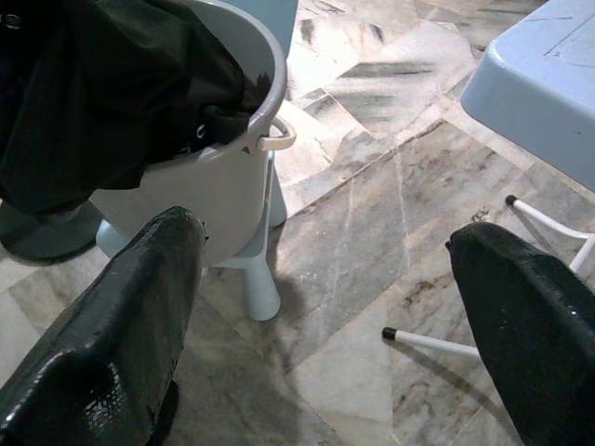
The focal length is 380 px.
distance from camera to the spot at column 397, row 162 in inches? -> 44.5 in
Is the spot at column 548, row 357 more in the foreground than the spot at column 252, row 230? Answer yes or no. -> Yes
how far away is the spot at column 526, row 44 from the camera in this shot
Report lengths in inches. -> 9.6 in
